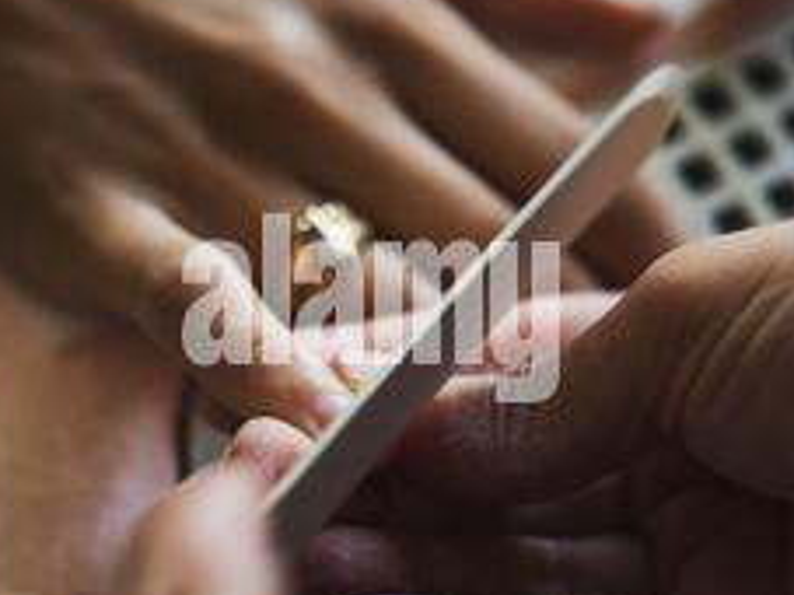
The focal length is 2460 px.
**What is the Euclidean distance between the nail file at x=442, y=323 and the spot at pixel x=351, y=288 in inches? Return JSON.**
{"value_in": 3.7}

**How much further from the camera does the spot at pixel x=571, y=519 appear to be than the nail file at x=442, y=323 in inches? Return JSON.**
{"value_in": 3.0}

**Tell me if the spot at pixel x=351, y=288 is beyond 40 inches from the camera. Return JSON.**
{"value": false}

**Please report the distance between the lens and the spot at pixel x=526, y=421. In inches, please. Return JSON.**
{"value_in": 19.9}

**Quick one: depth of the spot at pixel x=470, y=64 in inches? Return JSON.**
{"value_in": 22.9}

**Measure the straight-line distance from the spot at pixel x=470, y=64 to the spot at pixel x=526, y=421. In inches, please. Return JSON.**
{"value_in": 4.4}

